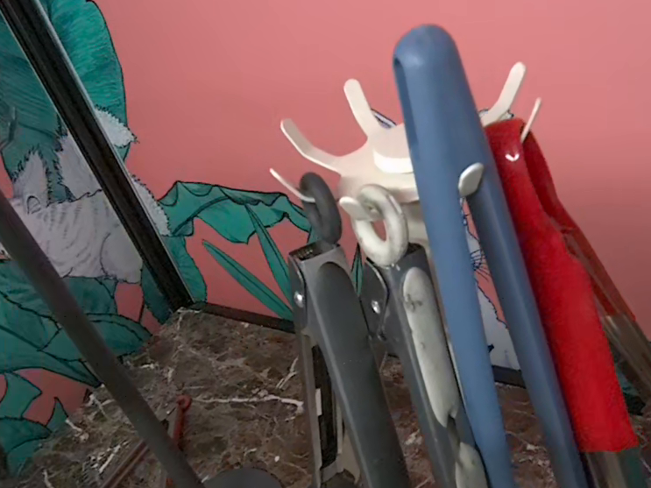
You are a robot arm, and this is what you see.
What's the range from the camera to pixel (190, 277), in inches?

roughly 38.8 in

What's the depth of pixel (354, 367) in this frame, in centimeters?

roughly 19.9 cm

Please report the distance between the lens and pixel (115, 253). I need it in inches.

roughly 37.3 in

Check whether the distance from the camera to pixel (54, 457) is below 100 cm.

yes

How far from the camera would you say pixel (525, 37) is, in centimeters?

roughly 47.5 cm

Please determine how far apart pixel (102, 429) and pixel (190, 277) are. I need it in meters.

roughly 0.270 m

